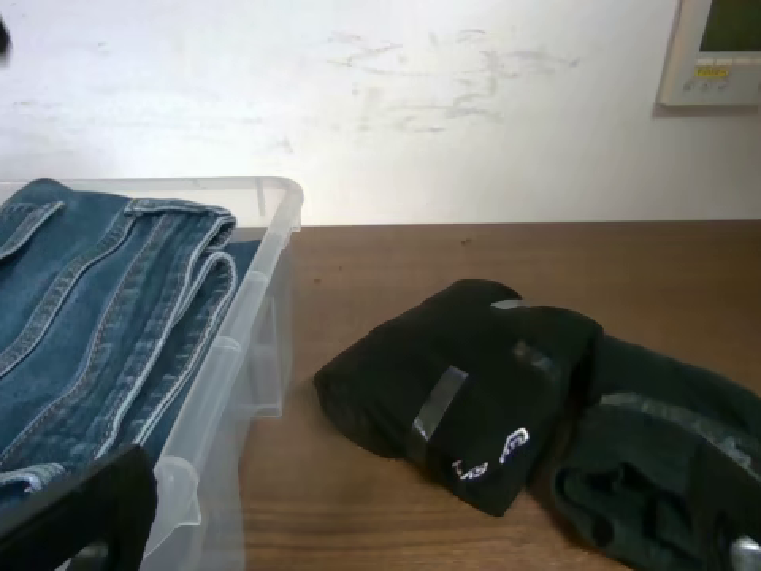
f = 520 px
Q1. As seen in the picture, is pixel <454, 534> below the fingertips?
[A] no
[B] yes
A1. B

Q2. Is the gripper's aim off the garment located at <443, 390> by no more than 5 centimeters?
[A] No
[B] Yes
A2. A

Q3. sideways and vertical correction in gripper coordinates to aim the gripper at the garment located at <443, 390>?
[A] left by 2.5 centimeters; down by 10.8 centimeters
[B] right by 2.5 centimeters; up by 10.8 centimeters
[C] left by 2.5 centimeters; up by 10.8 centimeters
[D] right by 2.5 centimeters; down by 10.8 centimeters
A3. D

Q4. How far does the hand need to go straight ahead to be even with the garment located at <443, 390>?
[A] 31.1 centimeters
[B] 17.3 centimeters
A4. B

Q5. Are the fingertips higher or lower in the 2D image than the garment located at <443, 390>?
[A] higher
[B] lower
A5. B

